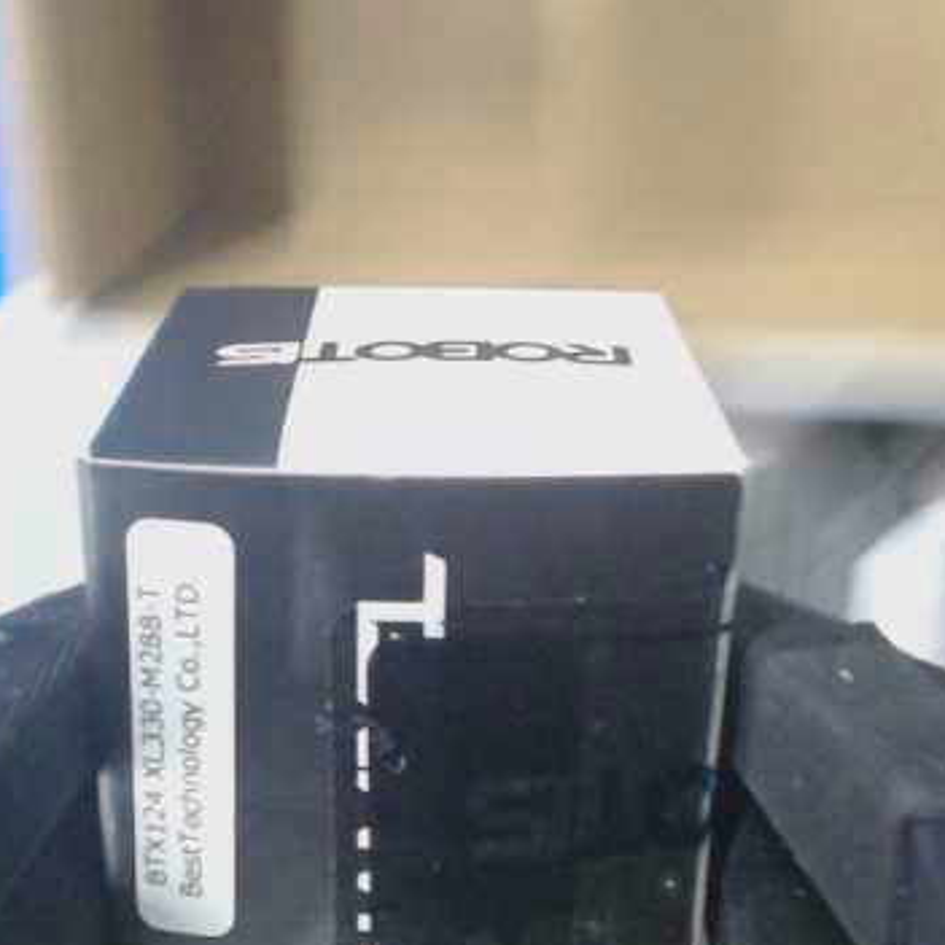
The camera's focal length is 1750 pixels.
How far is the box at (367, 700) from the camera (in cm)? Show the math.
True size ≈ 4.5 cm
Opposite edges: (109, 698), (721, 703)
Apparent size = √((721 - 109)² + (703 - 698)²) = 612 px
Depth = focal length · true size / apparent size = 1750 · 4.5 / 612 = 12.9 cm
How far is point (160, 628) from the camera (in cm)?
12.8
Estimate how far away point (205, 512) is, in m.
0.12
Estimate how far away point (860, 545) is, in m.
0.27
